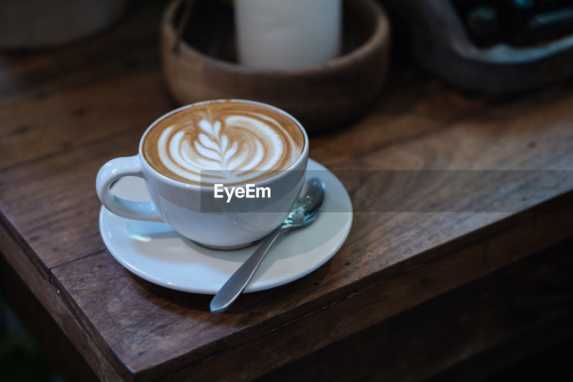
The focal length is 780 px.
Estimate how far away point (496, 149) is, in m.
0.596
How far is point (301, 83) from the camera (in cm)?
57.2
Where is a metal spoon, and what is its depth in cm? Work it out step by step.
Position in the image: (255, 260)
Endpoints: (211, 312), (323, 182)
Size in the image = sqrt((323 - 211)**2 + (312 - 182)**2) = 172 px
Actual size ~ 10.4 cm
Depth = focal length * actual size / size in the image = 780 * 10.4 / 172 = 47.2 cm
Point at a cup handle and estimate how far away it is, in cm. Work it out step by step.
Position in the image: (120, 202)
Endpoints: (107, 162), (143, 220)
Size in the image = sqrt((143 - 107)**2 + (220 - 162)**2) = 68 px
Actual size ~ 4.0 cm
Depth = focal length * actual size / size in the image = 780 * 4.0 / 68 = 45.9 cm
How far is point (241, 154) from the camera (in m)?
0.468
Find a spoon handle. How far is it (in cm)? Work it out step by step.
Position in the image: (242, 275)
Endpoints: (212, 311), (282, 226)
Size in the image = sqrt((282 - 212)**2 + (311 - 226)**2) = 110 px
Actual size ~ 6.2 cm
Depth = focal length * actual size / size in the image = 780 * 6.2 / 110 = 44.0 cm
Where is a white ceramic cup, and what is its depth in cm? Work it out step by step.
Position in the image: (200, 199)
Endpoints: (97, 192), (293, 203)
Size in the image = sqrt((293 - 97)**2 + (203 - 192)**2) = 196 px
Actual size ~ 11.4 cm
Depth = focal length * actual size / size in the image = 780 * 11.4 / 196 = 45.4 cm
